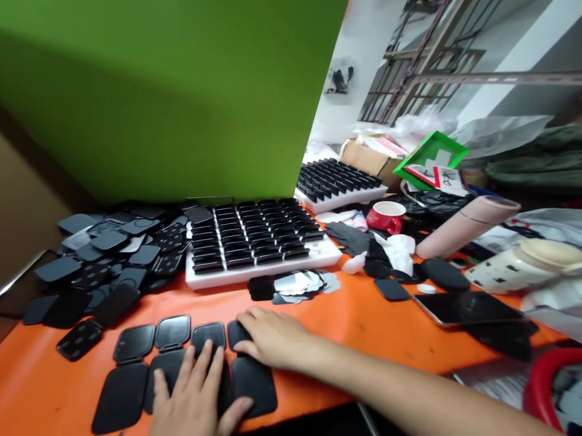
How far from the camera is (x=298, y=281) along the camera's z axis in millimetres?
430

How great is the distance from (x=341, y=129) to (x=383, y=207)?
74.8 cm

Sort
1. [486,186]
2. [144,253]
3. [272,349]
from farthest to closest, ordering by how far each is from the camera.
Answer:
1. [486,186]
2. [144,253]
3. [272,349]

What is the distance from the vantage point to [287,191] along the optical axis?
0.610m

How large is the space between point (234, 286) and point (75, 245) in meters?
0.379

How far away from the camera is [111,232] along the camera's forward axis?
1.246ft

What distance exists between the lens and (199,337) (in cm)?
31.3

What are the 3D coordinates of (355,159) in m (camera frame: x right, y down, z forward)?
(0.263, -0.328, 0.859)

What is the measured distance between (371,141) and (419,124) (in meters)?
0.162

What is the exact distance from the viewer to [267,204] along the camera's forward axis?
572mm

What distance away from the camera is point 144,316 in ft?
1.060

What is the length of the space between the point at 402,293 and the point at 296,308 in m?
0.244

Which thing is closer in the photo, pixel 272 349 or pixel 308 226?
pixel 272 349

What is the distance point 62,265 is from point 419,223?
947mm

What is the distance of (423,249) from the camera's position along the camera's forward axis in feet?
1.847

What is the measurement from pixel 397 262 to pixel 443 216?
0.316m

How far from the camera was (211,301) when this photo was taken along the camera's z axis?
0.374 meters

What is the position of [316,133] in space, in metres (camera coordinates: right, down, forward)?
(0.118, -0.573, 0.999)

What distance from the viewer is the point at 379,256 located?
0.552 m

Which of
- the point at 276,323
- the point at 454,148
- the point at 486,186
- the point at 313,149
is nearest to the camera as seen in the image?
the point at 276,323

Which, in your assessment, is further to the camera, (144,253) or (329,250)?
(329,250)

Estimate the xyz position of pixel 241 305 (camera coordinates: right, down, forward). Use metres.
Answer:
(-0.104, 0.239, 0.380)

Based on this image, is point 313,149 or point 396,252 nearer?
point 396,252
